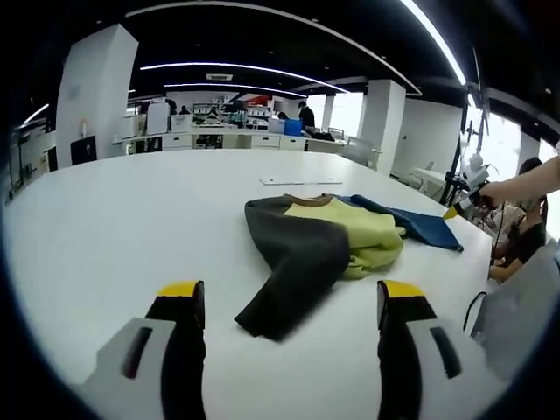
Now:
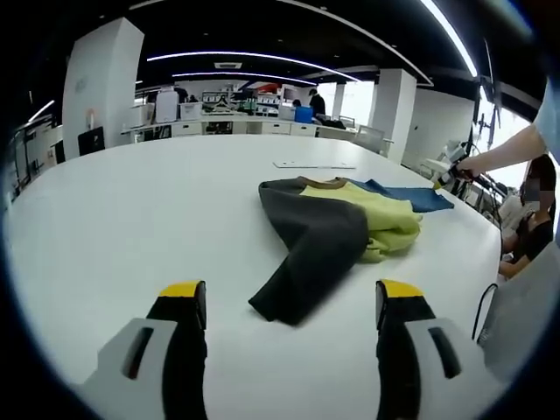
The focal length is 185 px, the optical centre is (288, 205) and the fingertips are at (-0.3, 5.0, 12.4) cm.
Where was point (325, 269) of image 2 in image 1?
[307, 288]
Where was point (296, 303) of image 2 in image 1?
[279, 320]
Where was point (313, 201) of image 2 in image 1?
[296, 221]
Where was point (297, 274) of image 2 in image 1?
[281, 293]
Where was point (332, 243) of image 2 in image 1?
[314, 262]
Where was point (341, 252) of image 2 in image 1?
[323, 270]
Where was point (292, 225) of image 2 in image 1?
[275, 245]
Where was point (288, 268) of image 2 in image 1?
[271, 287]
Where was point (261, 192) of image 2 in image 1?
[246, 211]
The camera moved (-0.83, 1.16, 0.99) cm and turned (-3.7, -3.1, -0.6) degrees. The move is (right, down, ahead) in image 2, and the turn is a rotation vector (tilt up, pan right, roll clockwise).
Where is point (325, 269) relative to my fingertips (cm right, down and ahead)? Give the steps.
Same point in image 1: (307, 288)
Lens distortion: small
Corrected for the turn = (307, 288) rotated by (3.7, 3.1, 0.6) degrees = (316, 275)
Parallax in x = 316 − 325 = -9 px, too small to triangulate
Estimated depth ≈ 16.9 cm
Right of the camera ≈ 3.6 cm
Down from the camera ≈ 6.2 cm
From the fingertips = (right, down, depth) − fingertips = (3.6, 6.2, 16.9) − (-0.3, 5.0, 12.4) = (3.9, 1.2, 4.5) cm
Between the fingers? no
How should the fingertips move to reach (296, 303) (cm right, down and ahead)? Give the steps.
Same point in image 1: (279, 320)
Lens distortion: too large to triangulate
Estimated depth ≈ 14.9 cm
Right of the camera ≈ 0.7 cm
Down from the camera ≈ 8.8 cm
From the fingertips = (right, down, depth) − fingertips = (0.7, 8.8, 14.9) − (-0.3, 5.0, 12.4) = (1.0, 3.8, 2.5) cm
Between the fingers? no
